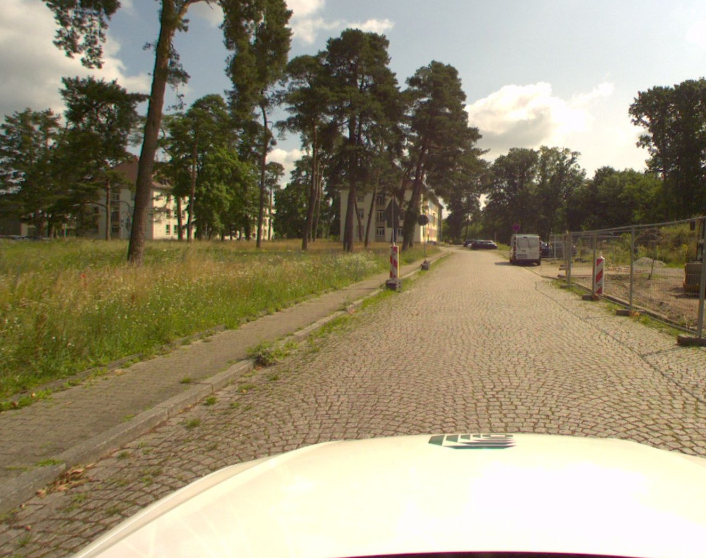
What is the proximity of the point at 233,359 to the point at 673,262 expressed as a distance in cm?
2967

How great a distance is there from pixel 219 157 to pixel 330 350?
71.0 meters

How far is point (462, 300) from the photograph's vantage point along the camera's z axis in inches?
514

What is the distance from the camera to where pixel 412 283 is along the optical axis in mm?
19339

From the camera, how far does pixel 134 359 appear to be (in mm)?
7165

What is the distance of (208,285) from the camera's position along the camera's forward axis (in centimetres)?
1128

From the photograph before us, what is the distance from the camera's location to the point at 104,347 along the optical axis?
7.13 m

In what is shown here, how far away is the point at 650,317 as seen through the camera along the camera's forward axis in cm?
972

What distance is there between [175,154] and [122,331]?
236 feet

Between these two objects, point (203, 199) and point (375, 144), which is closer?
point (375, 144)

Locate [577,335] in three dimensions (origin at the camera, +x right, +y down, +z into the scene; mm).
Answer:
(3581, 909, 7778)

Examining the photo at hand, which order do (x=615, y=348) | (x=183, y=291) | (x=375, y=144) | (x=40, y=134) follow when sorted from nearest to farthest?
1. (x=615, y=348)
2. (x=183, y=291)
3. (x=375, y=144)
4. (x=40, y=134)

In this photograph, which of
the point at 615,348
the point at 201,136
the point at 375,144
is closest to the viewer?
the point at 615,348

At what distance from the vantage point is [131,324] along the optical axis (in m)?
7.81

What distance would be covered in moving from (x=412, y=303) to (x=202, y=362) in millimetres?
6503

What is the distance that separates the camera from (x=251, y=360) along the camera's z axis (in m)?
7.17

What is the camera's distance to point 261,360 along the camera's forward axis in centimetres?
733

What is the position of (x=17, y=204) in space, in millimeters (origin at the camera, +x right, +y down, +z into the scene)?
(-46992, -11217, 86984)

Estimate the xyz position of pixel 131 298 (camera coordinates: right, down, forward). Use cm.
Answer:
(-307, 24, 845)

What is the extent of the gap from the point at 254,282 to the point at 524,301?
6368mm

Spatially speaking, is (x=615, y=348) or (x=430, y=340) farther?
(x=430, y=340)

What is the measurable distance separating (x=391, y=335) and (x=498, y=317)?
280 cm

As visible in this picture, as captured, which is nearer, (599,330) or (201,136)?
(599,330)
